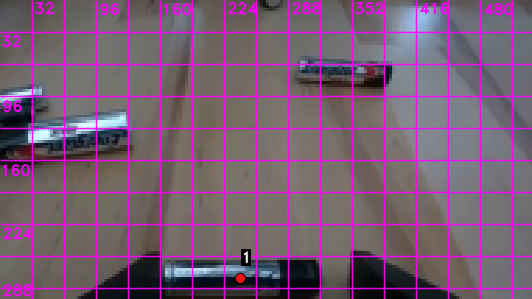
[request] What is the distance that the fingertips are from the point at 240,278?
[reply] Close to 5 mm.
